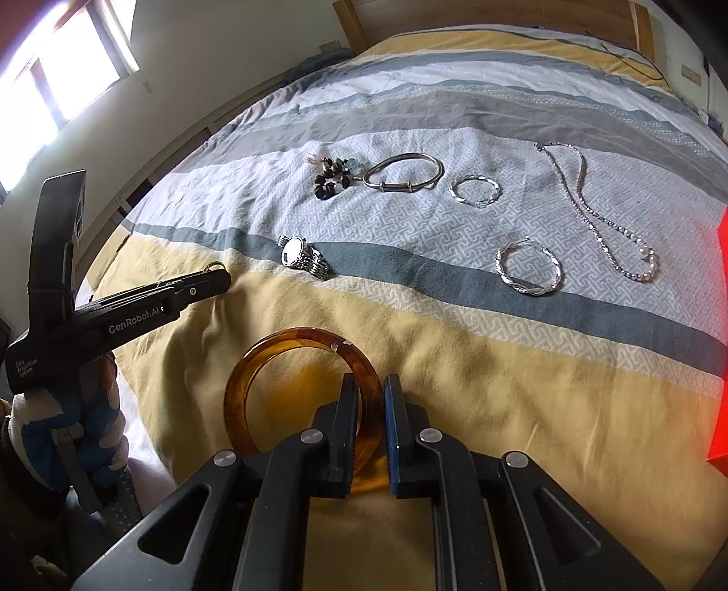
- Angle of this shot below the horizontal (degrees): 50
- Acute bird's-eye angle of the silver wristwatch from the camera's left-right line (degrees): 51
